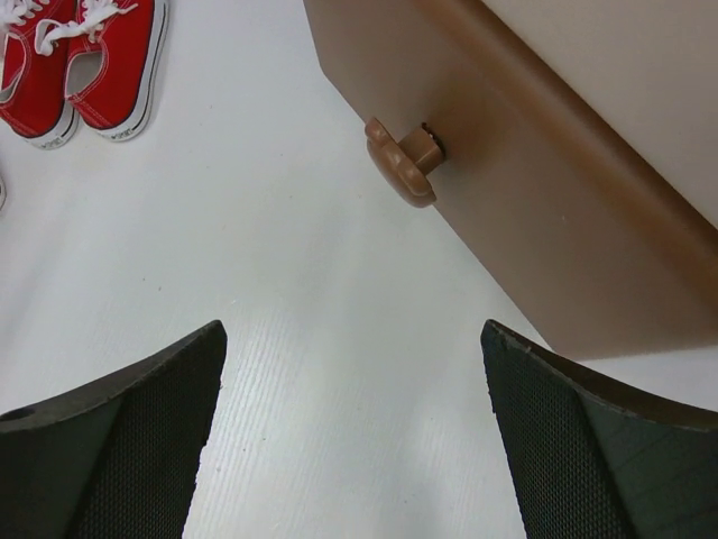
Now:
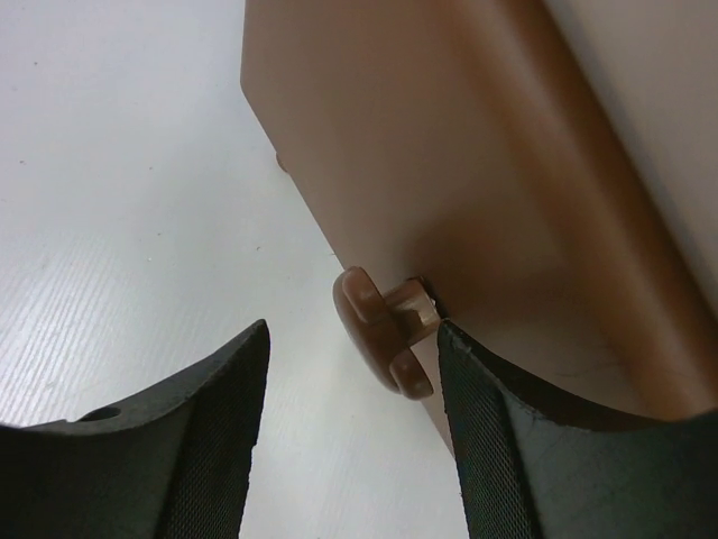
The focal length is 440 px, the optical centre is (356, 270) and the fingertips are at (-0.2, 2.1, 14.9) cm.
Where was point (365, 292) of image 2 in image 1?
[376, 130]
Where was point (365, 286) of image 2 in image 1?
[375, 127]
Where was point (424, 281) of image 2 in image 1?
[427, 126]
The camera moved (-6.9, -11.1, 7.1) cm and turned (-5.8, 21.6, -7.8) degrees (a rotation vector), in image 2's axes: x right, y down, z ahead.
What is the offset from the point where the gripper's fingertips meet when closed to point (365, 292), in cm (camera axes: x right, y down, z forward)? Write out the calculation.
In image 1: (376, 130)
Lens distortion: small
Without the rotation = (376, 130) rotated by (5.8, -21.6, 7.8) degrees = (227, 63)
Parallax in y = 63 - 292 = -229 px
Pixels from centre = 63 - 270 = -207 px
Depth = (focal length * move down - pixels from centre * move ahead) / parallax = (440 * (-11.1) - (-207) * 7.1) / (-229) = (-4884 - (-1469.7)) / (-229) = -3414.3 / (-229) = 14.9 cm
Right of the camera = (x - centre x) * depth / focal length = (365 - 356) * 14.9 / 440 = 0.3 cm
Down from the camera = (y - centre y) * depth / focal length = (292 - 270) * 14.9 / 440 = 0.7 cm
From the fingertips = (right, down, depth) - fingertips = (0.3, 0.7, 14.9) - (-0.2, 2.1, 14.9) = (0.5, -1.4, 0.0) cm
Between the fingers? maybe
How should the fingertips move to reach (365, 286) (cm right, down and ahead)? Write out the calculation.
In image 1: (375, 127)
Lens distortion: small
Without the rotation = (375, 127) rotated by (5.8, -21.6, 7.8) degrees = (226, 59)
Parallax in y = 59 - 286 = -227 px
Pixels from centre = 59 - 270 = -211 px
Depth = (focal length * move down - pixels from centre * move ahead) / parallax = (440 * (-11.1) - (-211) * 7.1) / (-227) = (-4884 - (-1498.1)) / (-227) = -3385.9 / (-227) = 14.9 cm
Right of the camera = (x - centre x) * depth / focal length = (365 - 356) * 14.9 / 440 = 0.3 cm
Down from the camera = (y - centre y) * depth / focal length = (286 - 270) * 14.9 / 440 = 0.5 cm
From the fingertips = (right, down, depth) - fingertips = (0.3, 0.5, 14.9) - (-0.2, 2.1, 14.9) = (0.5, -1.6, 0.0) cm
Between the fingers? maybe
